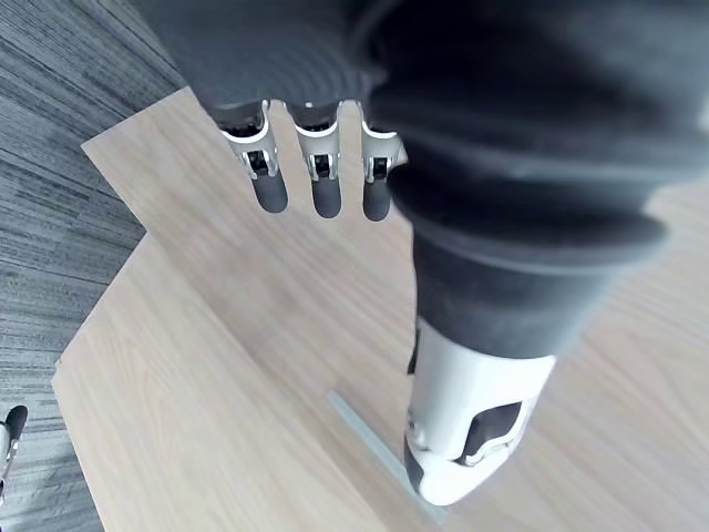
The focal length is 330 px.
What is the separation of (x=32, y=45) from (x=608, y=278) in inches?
28.28

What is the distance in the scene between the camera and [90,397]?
2.070 ft

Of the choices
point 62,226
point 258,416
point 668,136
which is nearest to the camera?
point 668,136

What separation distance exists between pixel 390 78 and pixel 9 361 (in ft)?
3.123

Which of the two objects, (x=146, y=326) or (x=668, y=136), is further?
(x=146, y=326)

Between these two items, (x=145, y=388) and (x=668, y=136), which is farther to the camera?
(x=145, y=388)

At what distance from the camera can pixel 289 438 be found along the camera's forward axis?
42.8 cm

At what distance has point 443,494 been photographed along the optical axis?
0.250ft

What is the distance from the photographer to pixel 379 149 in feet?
0.457

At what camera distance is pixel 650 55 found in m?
0.034

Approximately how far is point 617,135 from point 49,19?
70.9 centimetres

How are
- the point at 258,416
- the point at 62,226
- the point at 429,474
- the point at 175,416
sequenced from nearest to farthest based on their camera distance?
the point at 429,474 < the point at 258,416 < the point at 175,416 < the point at 62,226

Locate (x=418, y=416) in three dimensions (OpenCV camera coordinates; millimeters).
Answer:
(12, 31, 73)

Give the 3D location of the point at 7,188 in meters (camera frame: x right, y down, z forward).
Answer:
(-0.561, -0.135, 0.519)

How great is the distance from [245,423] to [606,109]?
518mm

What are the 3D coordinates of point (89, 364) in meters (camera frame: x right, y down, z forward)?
(-0.548, 0.177, 0.666)

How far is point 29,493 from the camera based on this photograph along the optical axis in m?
0.852

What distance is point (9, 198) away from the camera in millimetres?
527

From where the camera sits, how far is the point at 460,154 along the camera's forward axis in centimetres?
4.5

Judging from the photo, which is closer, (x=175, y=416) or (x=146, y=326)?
(x=175, y=416)

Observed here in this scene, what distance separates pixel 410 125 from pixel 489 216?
0.017 metres

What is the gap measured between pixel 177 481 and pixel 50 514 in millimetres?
867

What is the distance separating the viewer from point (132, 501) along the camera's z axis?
1.681ft
